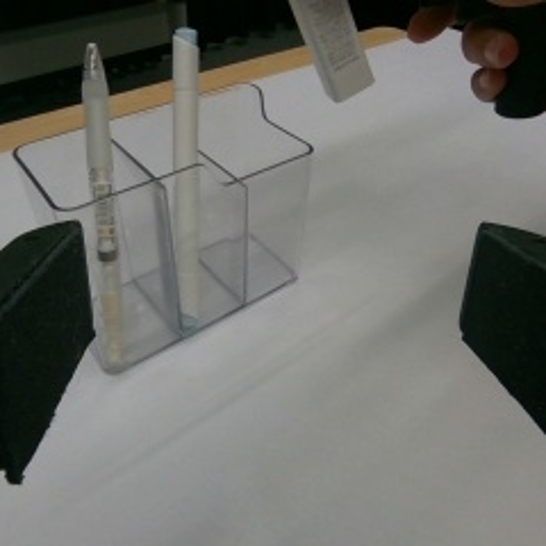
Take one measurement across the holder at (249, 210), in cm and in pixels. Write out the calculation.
Real span ~ 11.3 cm
Edges: (144, 111), (229, 312)
Apparent span = sqrt((229 - 144)**2 + (312 - 111)**2) = 218 px
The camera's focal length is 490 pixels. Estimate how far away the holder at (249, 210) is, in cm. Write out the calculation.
Distance = focal length * real span / apparent span = 490 * 11.3 / 218 = 25.4 cm
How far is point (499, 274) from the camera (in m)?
0.091
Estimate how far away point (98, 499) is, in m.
0.201
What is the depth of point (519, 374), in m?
0.089
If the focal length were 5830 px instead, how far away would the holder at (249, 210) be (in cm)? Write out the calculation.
Distance = focal length * real span / apparent span = 5830 * 11.3 / 218 = 302.2 cm
